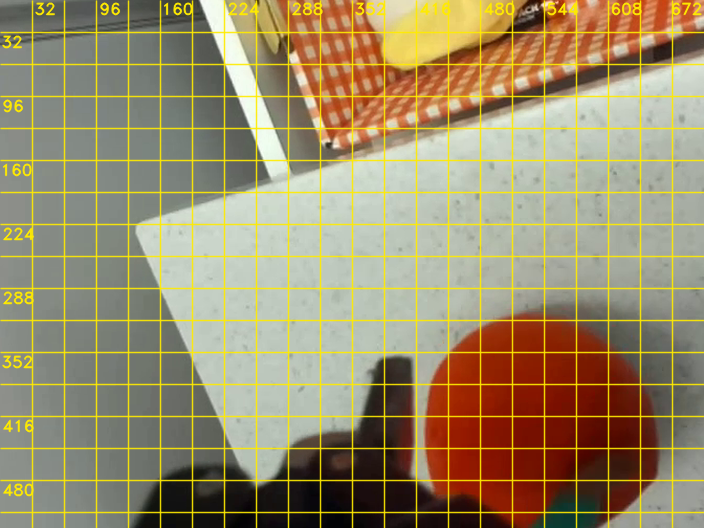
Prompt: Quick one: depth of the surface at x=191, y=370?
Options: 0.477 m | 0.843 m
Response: 0.477 m

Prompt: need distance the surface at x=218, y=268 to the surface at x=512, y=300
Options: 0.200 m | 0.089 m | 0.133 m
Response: 0.133 m

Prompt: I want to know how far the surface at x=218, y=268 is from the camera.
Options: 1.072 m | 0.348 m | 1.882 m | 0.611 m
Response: 0.348 m

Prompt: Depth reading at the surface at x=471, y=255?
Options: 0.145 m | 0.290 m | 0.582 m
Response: 0.290 m

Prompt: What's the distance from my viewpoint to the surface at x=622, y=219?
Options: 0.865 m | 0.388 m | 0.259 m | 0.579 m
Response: 0.259 m

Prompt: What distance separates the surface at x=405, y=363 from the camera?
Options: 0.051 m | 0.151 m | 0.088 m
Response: 0.151 m

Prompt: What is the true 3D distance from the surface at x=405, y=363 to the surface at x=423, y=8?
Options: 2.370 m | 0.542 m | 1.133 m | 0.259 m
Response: 0.259 m

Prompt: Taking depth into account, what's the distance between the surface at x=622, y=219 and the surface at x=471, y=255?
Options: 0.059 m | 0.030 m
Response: 0.059 m

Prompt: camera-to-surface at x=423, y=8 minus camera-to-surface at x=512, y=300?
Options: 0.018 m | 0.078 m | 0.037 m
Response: 0.078 m

